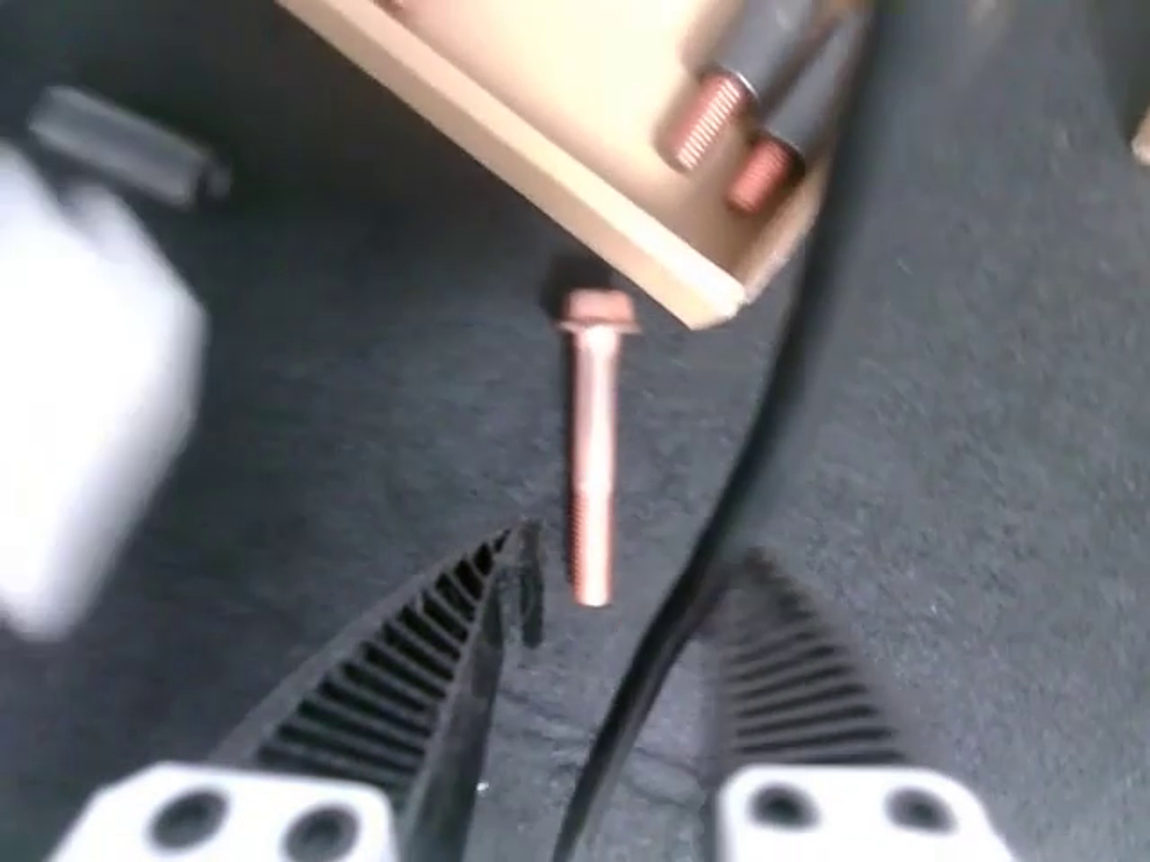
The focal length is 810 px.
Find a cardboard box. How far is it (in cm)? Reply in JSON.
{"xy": [575, 171], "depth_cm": 17.2}
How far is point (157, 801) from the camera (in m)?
0.073
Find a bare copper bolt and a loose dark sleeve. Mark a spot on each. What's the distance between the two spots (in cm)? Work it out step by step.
Bare copper bolt: pixel (590, 449), depth ≈ 19.1 cm
Loose dark sleeve: pixel (128, 146), depth ≈ 19.2 cm
Difference across the image ≈ 13.1 cm
Depth difference = 19.2 - 19.1 = 0.1 cm
Total distance = √(difference across the image² + depth difference²) = √(13.1² + 0.1²) = 13.1 cm
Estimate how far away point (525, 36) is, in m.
0.191
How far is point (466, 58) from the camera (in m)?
0.191
